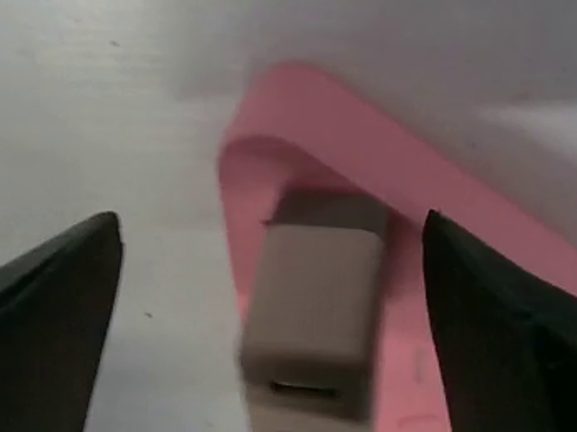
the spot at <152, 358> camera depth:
0.26 m
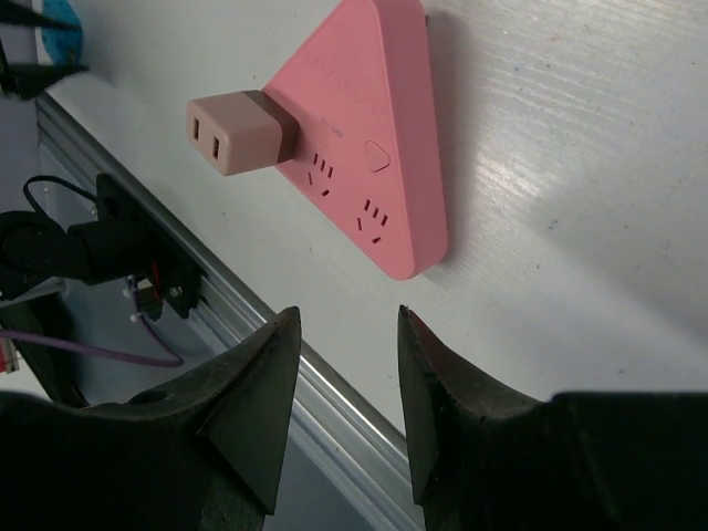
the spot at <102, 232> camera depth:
0.42 m
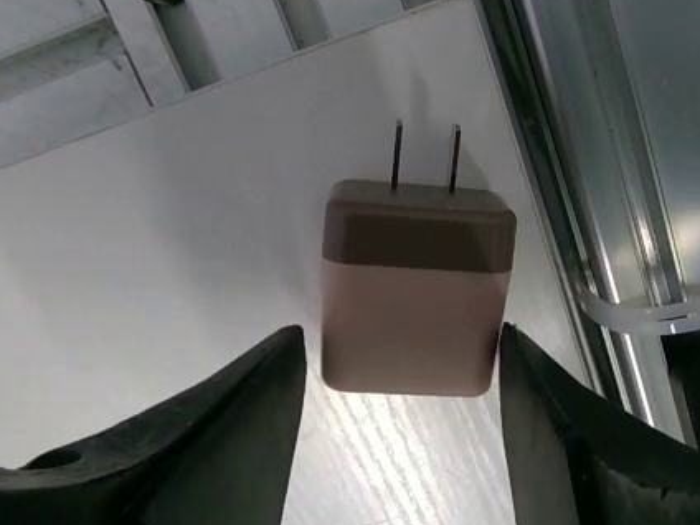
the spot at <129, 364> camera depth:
0.17 m
